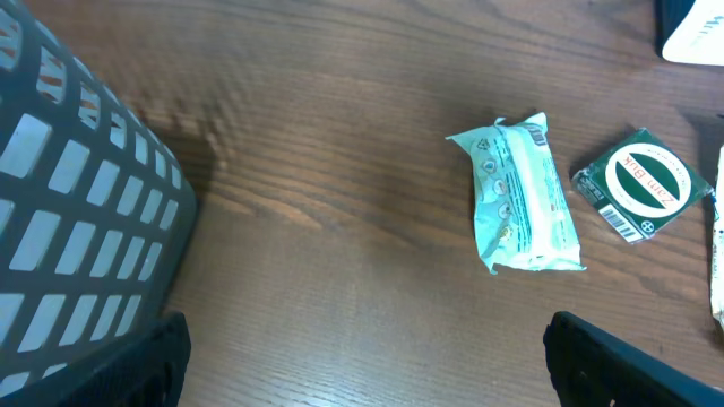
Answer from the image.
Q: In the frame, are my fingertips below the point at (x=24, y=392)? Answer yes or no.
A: No
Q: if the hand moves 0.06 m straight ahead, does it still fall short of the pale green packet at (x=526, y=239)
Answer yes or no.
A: Yes
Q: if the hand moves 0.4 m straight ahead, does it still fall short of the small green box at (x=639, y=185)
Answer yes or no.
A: No
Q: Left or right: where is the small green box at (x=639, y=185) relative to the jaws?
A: Right
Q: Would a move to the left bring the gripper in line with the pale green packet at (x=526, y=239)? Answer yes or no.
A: No
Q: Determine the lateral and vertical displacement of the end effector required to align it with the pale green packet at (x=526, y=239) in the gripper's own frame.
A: Right by 0.109 m, down by 0.058 m
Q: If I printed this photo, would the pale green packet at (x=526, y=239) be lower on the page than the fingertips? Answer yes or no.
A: No
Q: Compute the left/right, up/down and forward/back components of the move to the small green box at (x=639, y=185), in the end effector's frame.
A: Right by 0.196 m, down by 0.030 m, forward by 0.169 m
